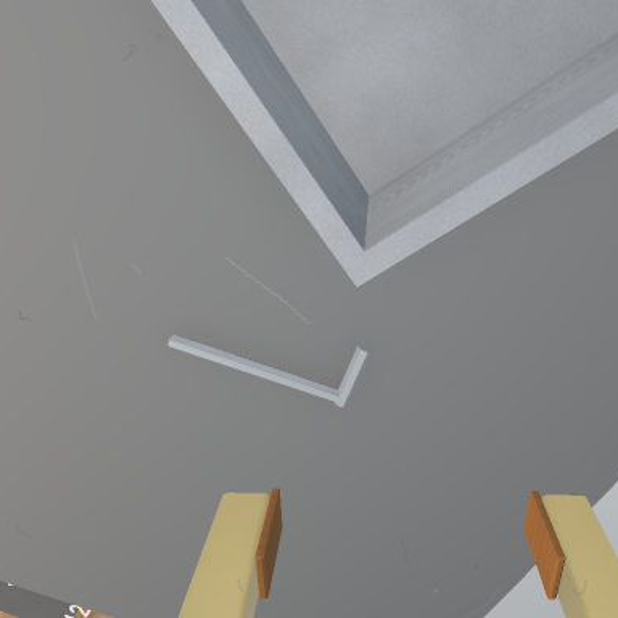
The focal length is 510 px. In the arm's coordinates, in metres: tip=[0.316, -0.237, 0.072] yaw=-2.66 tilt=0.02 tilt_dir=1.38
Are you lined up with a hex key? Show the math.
Hex key: pixel (277, 374)
Going straight down, the gripper lands at: (394, 343)
Offset right in the image ≈ -0.049 m
Offset up in the image ≈ -0.013 m
Image right, in the arm's axes = (cos(yaw), sin(yaw)) = (cos(-2.66), sin(-2.66)) = (-0.886, -0.463)
Image up, in the arm's axes = (-sin(yaw), cos(yaw)) = (0.463, -0.886)
Move = offset right × image right + offset up × image up = -0.049 × (-0.886, -0.463) + (-0.013) × (0.463, -0.886) = (0.037, 0.034) m
Target = tip + move = (0.316, -0.237) + (0.037, 0.034) = (0.353, -0.203) m
Distance to move = √(0.037² + 0.034²) = 0.050 m
Lined up (within 0.02 m)? 0.050 ≥ 0.02, so no
